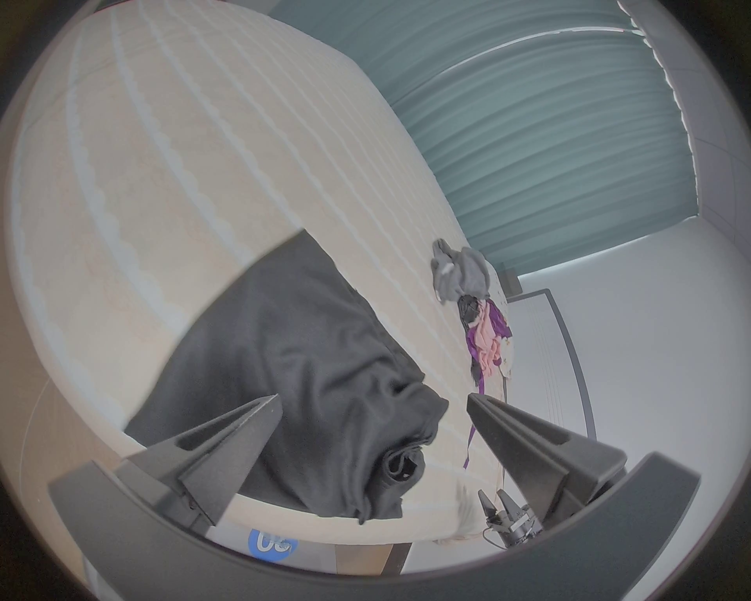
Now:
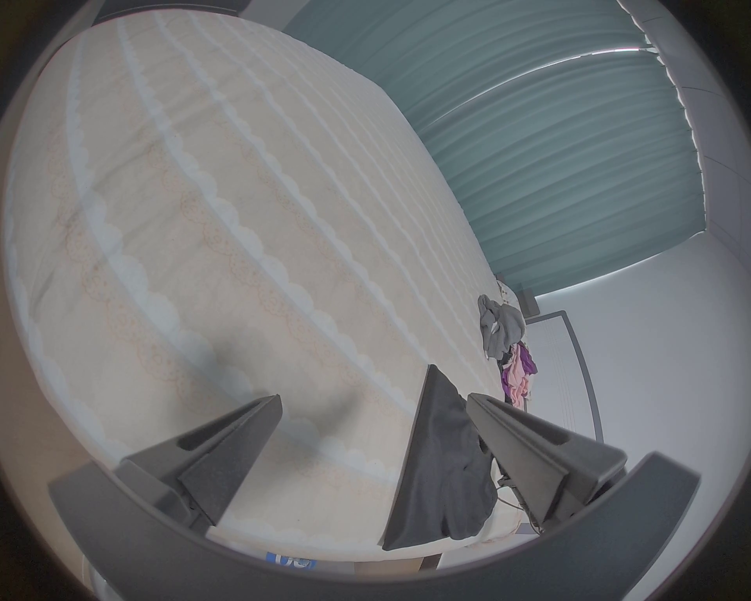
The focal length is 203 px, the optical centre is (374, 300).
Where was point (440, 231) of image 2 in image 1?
[379, 160]
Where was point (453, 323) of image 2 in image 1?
[370, 227]
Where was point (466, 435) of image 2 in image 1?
[358, 347]
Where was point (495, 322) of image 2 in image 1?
[451, 263]
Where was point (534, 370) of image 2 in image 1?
[508, 333]
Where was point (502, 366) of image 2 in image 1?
[468, 324]
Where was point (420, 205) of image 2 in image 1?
[352, 129]
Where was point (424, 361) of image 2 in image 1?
[291, 225]
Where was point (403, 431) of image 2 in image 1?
[212, 274]
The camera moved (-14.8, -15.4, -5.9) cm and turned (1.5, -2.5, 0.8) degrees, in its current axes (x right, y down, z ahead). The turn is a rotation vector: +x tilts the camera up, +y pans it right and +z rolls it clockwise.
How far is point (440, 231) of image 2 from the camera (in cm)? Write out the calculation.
Same point in image 1: (379, 160)
Lens distortion: too large to triangulate
Depth ≈ 50.9 cm
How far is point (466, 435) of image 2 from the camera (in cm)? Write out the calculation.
Same point in image 1: (358, 347)
Lens distortion: too large to triangulate
Depth ≈ 26.0 cm
